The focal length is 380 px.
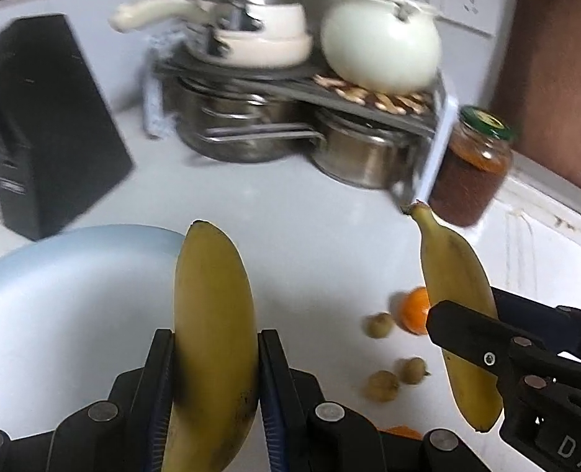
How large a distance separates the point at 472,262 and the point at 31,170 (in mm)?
363

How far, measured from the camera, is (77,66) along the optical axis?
306 mm

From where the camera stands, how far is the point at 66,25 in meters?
0.271

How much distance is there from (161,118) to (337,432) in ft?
1.782

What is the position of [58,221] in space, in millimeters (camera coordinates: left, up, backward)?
(251, 17, -362)

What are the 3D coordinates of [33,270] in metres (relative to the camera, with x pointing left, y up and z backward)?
(0.248, -0.033, -0.310)

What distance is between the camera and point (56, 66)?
280mm

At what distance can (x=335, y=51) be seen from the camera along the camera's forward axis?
43.6cm

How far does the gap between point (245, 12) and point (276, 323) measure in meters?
0.360

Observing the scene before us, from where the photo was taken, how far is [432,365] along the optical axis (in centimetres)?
32.4

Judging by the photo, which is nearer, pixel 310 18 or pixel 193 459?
pixel 193 459

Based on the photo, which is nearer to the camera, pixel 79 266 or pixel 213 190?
pixel 79 266

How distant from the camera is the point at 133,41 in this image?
0.483m

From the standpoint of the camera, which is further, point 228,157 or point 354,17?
point 228,157

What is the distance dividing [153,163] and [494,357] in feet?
1.602

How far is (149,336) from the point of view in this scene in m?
0.295

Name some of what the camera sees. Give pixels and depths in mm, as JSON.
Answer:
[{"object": "counter", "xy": [282, 220], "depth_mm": 446}, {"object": "banana", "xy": [217, 319], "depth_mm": 107}]

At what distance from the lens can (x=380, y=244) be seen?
0.440 meters
